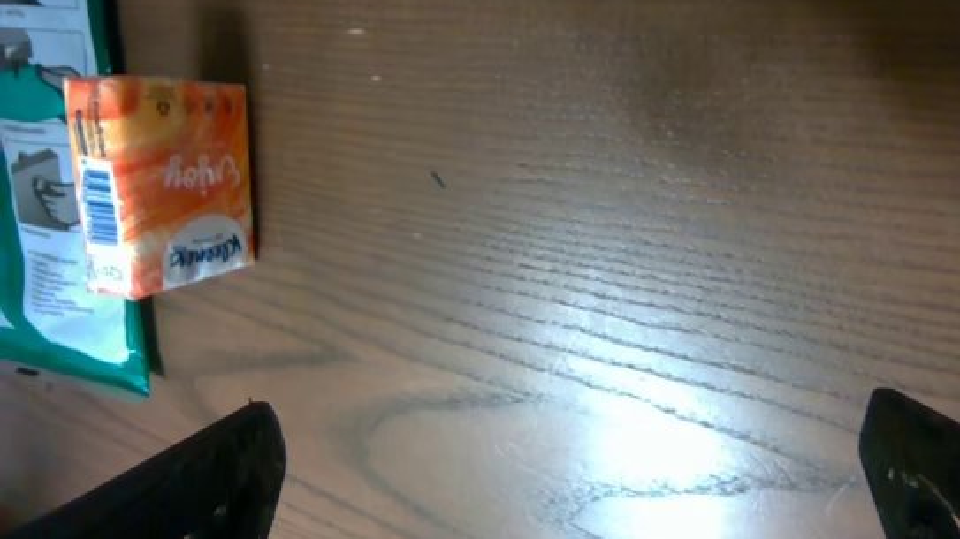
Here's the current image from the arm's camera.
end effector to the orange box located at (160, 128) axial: 11.9 centimetres
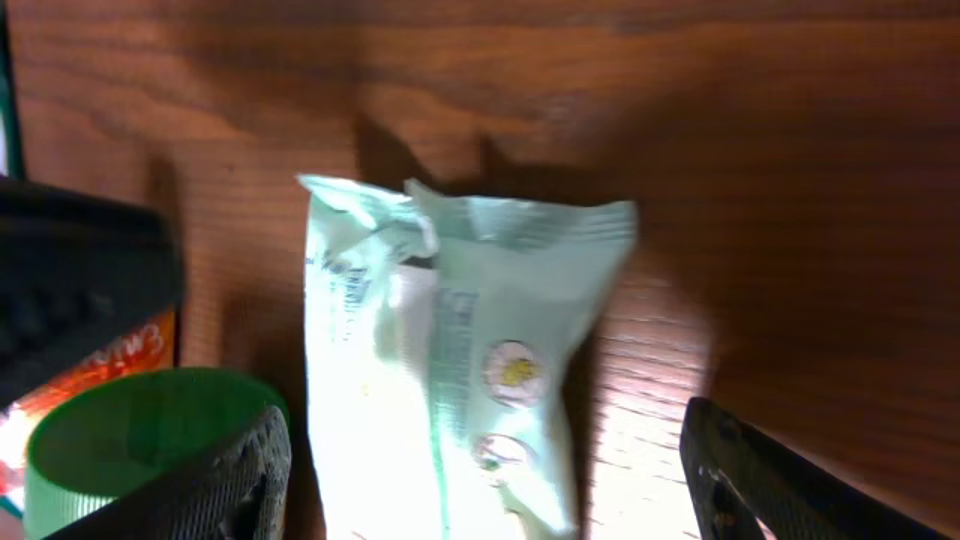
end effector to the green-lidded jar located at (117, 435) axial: 2.9 centimetres
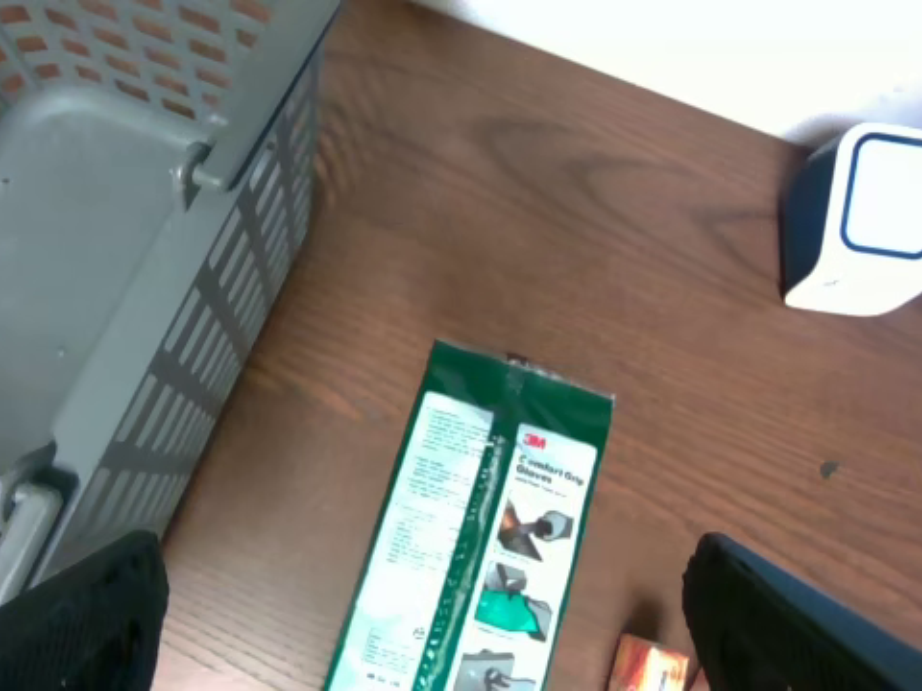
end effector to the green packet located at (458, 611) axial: 21.6 centimetres
